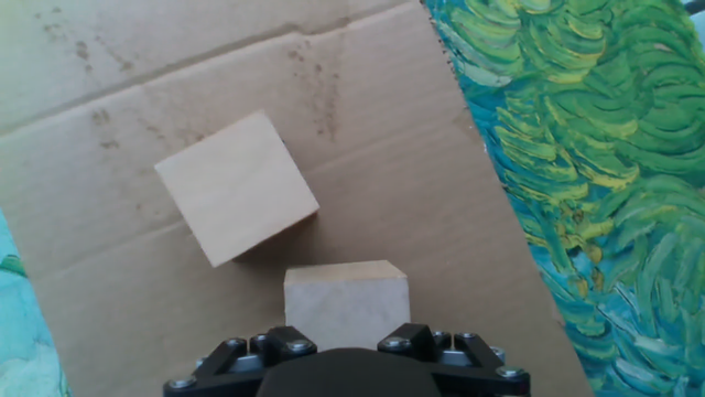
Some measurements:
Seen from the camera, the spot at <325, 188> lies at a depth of 31 centimetres.
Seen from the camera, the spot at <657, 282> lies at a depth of 34 centimetres.
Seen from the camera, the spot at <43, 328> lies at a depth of 30 centimetres.
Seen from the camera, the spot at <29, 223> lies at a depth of 29 centimetres.
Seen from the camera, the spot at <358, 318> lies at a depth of 20 centimetres.
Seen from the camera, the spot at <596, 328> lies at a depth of 33 centimetres.
